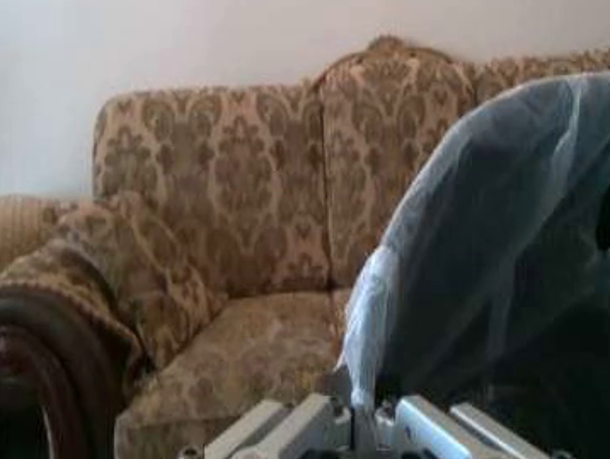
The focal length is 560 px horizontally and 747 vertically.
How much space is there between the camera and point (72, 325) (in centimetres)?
126.7

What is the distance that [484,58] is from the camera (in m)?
2.121

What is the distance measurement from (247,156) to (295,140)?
16.1 cm

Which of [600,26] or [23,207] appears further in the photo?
[600,26]

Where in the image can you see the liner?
(595,234)

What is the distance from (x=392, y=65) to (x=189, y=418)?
1117 millimetres

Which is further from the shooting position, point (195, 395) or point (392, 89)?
point (392, 89)

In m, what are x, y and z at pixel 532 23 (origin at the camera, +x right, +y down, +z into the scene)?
(0.892, -0.607, 2.112)

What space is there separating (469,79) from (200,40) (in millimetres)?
990

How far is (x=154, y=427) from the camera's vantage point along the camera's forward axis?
1.244 meters

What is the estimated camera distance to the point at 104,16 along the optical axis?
205.4cm

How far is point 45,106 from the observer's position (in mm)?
2084

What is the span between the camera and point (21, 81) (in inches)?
81.48

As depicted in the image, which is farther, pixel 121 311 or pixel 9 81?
pixel 9 81

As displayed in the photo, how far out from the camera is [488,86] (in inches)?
73.47

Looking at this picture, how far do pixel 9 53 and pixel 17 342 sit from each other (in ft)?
3.763

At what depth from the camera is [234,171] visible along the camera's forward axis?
5.935 ft

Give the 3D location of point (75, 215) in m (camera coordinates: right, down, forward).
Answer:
(-0.566, -0.027, 1.396)
